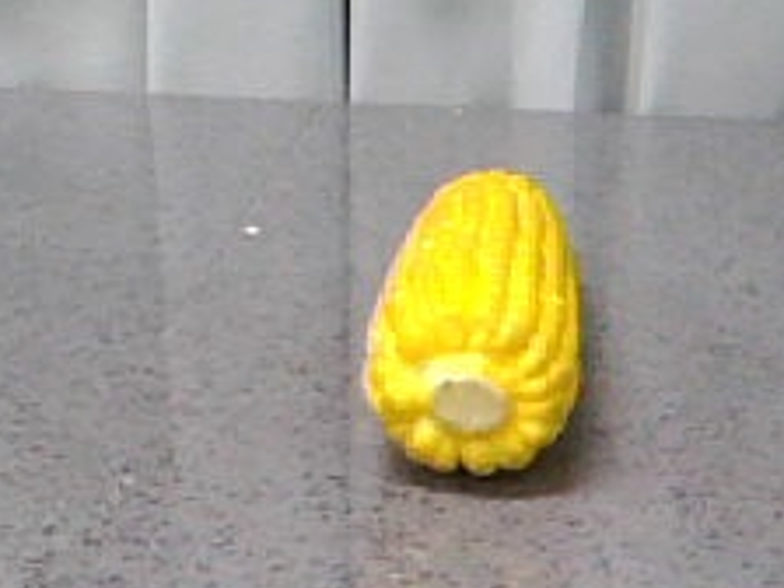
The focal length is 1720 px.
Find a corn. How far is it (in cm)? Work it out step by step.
Location: (470, 330)
Endpoints: (369, 323), (579, 323)
Size in the image = 579 - 369 = 210 px
Physical size ≈ 5.0 cm
Depth = focal length · physical size / size in the image = 1720 · 5.0 / 210 = 41.0 cm
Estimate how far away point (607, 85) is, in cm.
76.5
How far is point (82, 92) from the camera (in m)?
0.783
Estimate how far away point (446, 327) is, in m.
0.391
